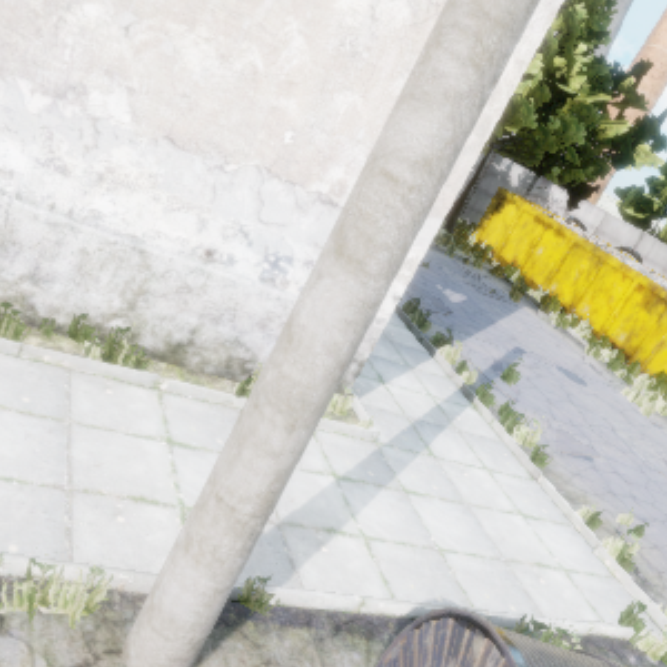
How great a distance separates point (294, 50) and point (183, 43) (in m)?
1.12

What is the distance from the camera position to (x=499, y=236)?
30.4m

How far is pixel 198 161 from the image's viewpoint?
25.3ft

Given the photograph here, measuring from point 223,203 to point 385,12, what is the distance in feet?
8.59

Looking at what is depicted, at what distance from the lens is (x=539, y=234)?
2819cm

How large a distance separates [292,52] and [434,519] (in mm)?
5404

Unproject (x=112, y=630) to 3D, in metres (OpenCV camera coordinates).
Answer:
(-1.55, 2.08, 4.86)

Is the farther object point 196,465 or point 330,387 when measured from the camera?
point 196,465

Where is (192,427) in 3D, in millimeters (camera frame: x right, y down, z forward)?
(-1532, 1042, 7683)

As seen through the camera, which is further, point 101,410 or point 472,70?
point 101,410

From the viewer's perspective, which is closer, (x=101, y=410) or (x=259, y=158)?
(x=101, y=410)

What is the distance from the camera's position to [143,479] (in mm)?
6518

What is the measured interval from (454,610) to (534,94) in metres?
24.4

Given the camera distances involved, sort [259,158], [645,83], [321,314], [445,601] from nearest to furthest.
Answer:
[321,314] < [445,601] < [259,158] < [645,83]

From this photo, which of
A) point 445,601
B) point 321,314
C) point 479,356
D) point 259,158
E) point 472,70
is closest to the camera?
point 472,70

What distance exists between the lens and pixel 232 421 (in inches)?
323

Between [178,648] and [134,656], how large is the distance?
347 millimetres

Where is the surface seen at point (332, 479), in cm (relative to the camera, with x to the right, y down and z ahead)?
(-1, 169, 808)

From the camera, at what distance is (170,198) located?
7.82 metres

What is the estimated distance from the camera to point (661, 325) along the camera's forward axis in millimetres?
22115

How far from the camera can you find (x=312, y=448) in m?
8.51

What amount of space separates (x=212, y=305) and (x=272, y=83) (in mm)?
2598

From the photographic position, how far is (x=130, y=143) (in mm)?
7431
